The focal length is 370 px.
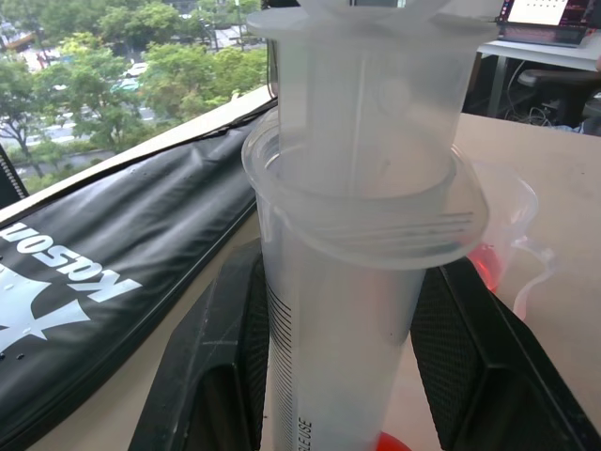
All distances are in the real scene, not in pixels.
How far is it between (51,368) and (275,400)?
196mm

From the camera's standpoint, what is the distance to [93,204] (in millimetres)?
352

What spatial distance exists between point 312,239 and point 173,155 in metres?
0.397

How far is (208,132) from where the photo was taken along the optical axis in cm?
47.0

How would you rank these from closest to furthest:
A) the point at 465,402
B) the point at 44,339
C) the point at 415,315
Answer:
the point at 465,402 → the point at 415,315 → the point at 44,339

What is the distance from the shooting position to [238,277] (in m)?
0.073

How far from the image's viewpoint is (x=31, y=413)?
20.5 cm

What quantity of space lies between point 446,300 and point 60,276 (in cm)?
30.2

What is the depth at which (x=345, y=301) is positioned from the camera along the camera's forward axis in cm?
7.0

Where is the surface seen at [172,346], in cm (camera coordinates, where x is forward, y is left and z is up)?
(6.3, 2.2, -1.9)

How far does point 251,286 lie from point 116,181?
36.2cm

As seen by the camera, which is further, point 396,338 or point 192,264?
point 192,264

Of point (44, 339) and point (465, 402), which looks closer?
point (465, 402)

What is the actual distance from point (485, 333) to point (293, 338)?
0.123 ft

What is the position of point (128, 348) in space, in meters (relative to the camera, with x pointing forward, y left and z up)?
(0.246, 0.115, -0.077)

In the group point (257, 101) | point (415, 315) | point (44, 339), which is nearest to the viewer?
point (415, 315)

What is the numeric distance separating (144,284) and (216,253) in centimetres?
6.2

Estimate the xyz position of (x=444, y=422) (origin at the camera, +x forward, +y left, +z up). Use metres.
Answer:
(0.070, -0.026, -0.036)

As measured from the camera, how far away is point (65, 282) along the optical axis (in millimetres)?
279

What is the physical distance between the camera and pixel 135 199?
14.09 inches

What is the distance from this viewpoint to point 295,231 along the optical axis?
6.5 cm

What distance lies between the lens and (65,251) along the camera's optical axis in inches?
11.99

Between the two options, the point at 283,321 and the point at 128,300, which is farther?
the point at 128,300
